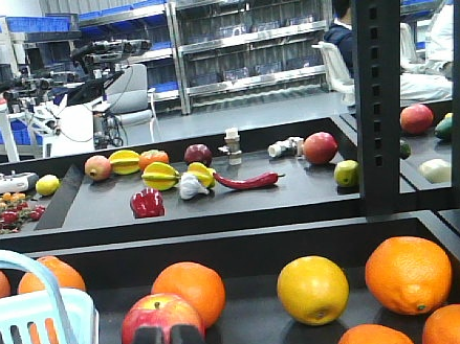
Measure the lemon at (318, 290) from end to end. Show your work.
True size ≈ 8.1 cm
Endpoints: (277, 290), (348, 290)
Apparent size = 348 - 277 = 71 px
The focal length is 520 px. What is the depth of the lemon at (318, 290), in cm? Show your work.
Depth = focal length × true size / apparent size = 520 × 8.1 / 71 = 59.3 cm
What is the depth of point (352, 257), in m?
0.766
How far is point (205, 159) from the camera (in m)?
1.420
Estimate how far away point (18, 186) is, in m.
1.502
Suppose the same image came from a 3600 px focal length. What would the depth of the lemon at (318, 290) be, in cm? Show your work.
Depth = focal length × true size / apparent size = 3600 × 8.1 / 71 = 410.7 cm
